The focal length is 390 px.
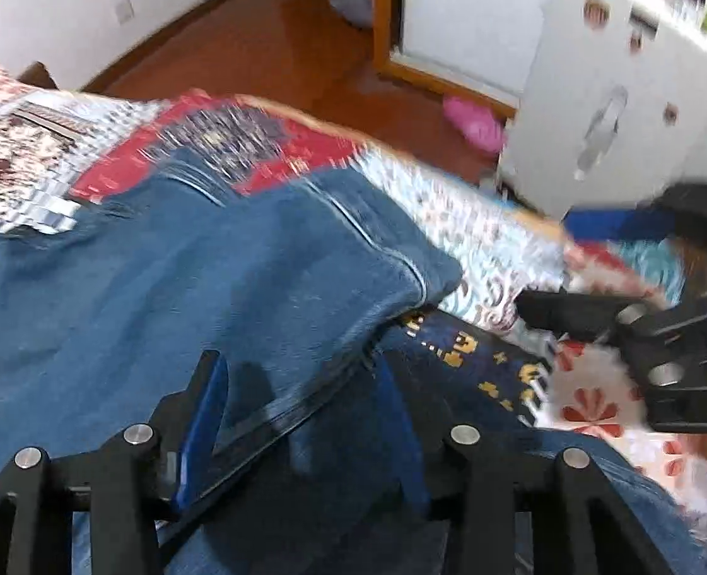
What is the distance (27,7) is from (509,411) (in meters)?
1.56

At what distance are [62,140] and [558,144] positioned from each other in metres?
0.83

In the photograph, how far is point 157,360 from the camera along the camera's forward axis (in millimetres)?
165

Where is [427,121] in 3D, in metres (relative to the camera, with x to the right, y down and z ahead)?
(0.220, -0.465, 1.022)

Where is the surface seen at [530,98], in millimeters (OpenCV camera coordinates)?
(360, -358, 643)

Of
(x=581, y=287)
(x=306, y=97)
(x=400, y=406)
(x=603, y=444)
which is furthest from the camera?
(x=306, y=97)

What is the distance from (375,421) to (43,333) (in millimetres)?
196

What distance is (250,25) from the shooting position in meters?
1.31

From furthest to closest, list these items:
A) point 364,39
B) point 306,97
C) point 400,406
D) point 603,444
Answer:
1. point 364,39
2. point 306,97
3. point 603,444
4. point 400,406

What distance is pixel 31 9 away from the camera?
0.68 metres

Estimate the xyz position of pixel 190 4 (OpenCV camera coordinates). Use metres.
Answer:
(-0.700, -1.287, 1.302)

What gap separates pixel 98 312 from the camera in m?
0.18

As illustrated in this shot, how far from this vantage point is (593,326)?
107 mm

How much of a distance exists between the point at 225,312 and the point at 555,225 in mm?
272

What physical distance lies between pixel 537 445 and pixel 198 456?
145 millimetres

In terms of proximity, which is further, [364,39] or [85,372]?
[364,39]

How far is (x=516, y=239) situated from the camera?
0.779ft

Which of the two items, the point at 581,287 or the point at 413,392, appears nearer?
the point at 413,392

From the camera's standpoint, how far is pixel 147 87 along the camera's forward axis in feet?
3.71

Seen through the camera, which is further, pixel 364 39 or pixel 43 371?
pixel 364 39

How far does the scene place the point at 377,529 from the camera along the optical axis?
135 millimetres

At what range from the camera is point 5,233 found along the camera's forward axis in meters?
0.18

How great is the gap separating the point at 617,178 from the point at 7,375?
882mm
